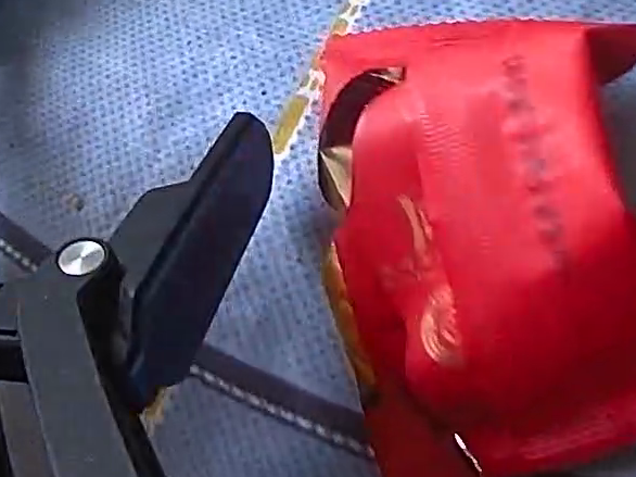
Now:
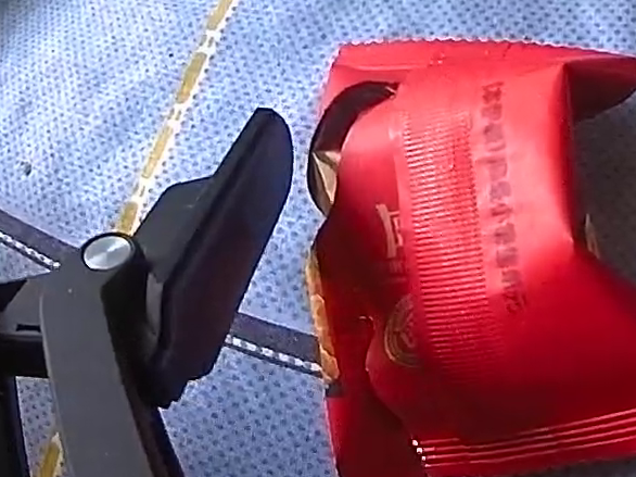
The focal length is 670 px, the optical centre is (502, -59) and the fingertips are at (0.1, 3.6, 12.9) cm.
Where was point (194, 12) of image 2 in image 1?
[294, 44]
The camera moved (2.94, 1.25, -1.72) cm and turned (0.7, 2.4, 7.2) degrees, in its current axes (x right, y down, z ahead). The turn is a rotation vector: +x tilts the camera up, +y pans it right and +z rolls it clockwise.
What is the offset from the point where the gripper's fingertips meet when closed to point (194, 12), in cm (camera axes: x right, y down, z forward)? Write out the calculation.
Match in image 1: (294, 44)
Lens distortion: too large to triangulate
Depth ≈ 15.8 cm
Right of the camera ≈ -7.9 cm
Down from the camera ≈ 1.8 cm
From the fingertips = (right, down, depth) - fingertips = (-7.9, 1.8, 15.8) - (0.1, 3.6, 12.9) = (-8.0, -1.8, 2.9) cm
Between the fingers? no
